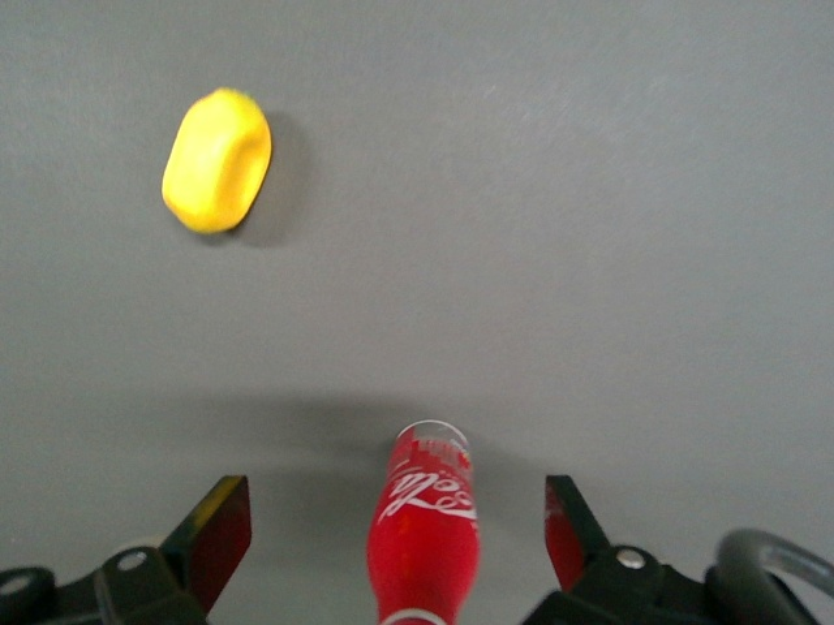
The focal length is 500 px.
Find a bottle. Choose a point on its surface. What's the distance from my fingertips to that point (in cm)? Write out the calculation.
Where the fingertips would meet: pixel (391, 485), depth ≈ 15.5 cm
Bottle: pixel (424, 541), depth ≈ 19.7 cm
Ahead = object depth - fingertip depth = 19.7 - 15.5 = 4.2 cm
Right of the fingertips ≈ 1.0 cm
Down from the fingertips ≈ 3.7 cm
Distance = √(ahead² + right² + down²) = √(4.2² + 1.0² + 3.7²) = 5.7 cm
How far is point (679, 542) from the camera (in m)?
0.334
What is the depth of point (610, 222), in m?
0.311
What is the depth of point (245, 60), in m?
0.304
